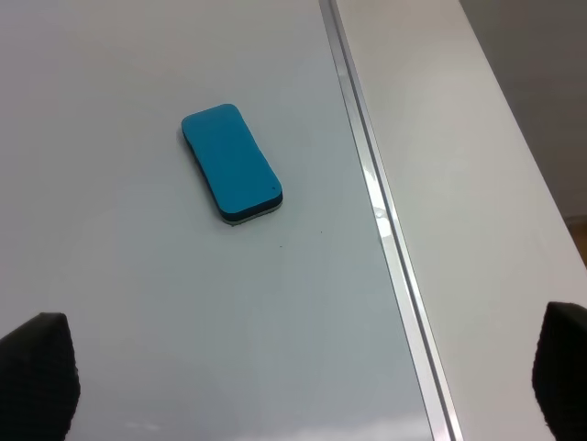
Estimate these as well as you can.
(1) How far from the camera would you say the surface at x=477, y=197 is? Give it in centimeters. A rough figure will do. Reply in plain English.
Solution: Looking through the camera, the surface at x=477, y=197 is about 46 cm away.
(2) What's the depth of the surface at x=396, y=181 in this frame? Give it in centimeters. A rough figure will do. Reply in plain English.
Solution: The estimated depth of the surface at x=396, y=181 from the camera is 47 cm.
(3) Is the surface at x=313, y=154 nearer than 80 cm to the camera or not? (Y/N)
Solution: Y
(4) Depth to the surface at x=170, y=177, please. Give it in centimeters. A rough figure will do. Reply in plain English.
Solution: The z-distance from the camera to the surface at x=170, y=177 is 48 cm.
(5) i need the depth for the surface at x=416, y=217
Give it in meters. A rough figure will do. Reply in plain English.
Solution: The camera sees the surface at x=416, y=217 at a depth of 0.45 m.
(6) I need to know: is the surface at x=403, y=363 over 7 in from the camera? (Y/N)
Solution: Y
